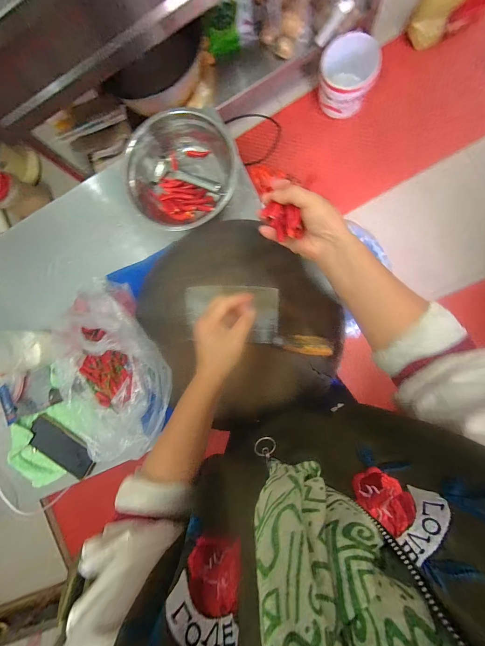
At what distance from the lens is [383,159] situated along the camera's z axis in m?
1.28

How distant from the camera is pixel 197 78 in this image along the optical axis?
103.1 centimetres

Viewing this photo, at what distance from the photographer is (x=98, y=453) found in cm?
50.8

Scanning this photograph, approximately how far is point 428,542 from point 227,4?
1.75 m

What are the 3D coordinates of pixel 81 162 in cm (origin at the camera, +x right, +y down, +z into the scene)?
(-73.5, -73.5, 122.1)

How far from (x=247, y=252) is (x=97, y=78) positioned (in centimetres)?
107.1

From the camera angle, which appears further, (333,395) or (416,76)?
(416,76)

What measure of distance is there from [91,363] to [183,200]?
15.16 inches

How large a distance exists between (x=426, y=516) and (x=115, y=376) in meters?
0.55

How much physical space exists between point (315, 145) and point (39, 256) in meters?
1.30

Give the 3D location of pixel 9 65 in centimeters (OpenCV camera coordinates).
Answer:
(-79.8, -88.2, 91.2)

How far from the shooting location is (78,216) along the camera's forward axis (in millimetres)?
613

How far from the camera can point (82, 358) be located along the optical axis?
21.20 inches

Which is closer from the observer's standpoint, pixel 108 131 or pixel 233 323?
pixel 233 323

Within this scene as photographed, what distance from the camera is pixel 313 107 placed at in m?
1.24

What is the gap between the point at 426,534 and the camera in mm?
180

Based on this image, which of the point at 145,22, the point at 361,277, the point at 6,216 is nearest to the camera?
the point at 361,277

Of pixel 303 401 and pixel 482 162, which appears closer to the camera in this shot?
pixel 303 401

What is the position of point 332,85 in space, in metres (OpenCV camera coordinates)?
(0.389, -1.028, 1.156)

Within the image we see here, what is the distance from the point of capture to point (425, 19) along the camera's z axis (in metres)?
1.07

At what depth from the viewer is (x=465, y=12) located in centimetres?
101.4

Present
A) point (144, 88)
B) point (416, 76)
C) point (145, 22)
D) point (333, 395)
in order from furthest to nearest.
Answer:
point (416, 76), point (144, 88), point (145, 22), point (333, 395)

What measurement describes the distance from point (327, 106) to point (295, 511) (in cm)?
156.6
